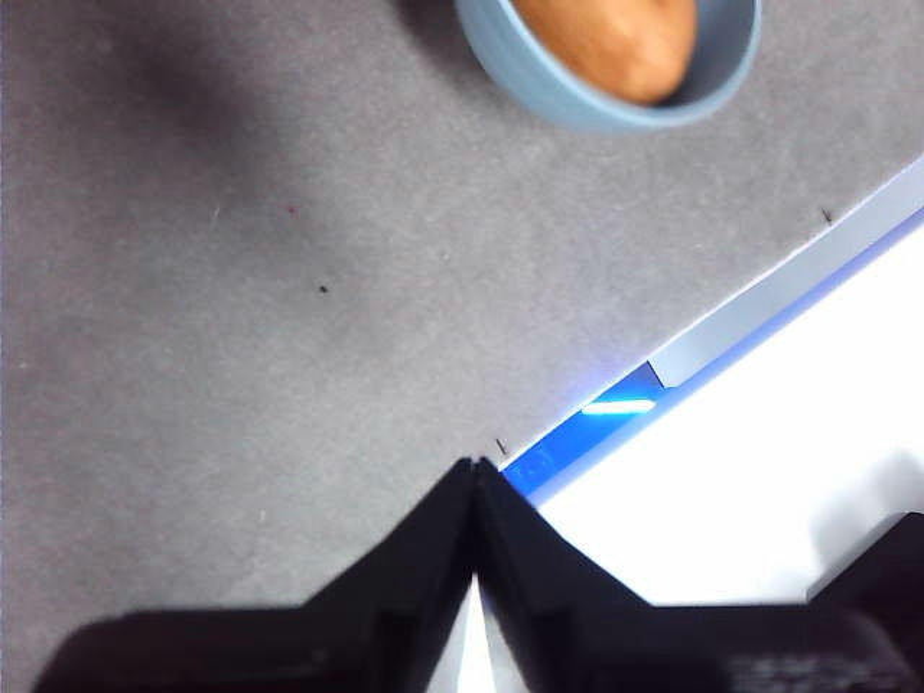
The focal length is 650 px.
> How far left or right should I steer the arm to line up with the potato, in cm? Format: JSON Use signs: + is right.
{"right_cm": 5.9}
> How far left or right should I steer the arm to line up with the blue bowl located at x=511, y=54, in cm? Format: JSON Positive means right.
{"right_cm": 1.3}
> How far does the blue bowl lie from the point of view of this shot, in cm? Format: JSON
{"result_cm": 24.0}
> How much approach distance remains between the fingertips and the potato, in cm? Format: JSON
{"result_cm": 17.6}
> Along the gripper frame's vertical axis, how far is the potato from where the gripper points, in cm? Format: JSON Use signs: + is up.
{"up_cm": 9.1}
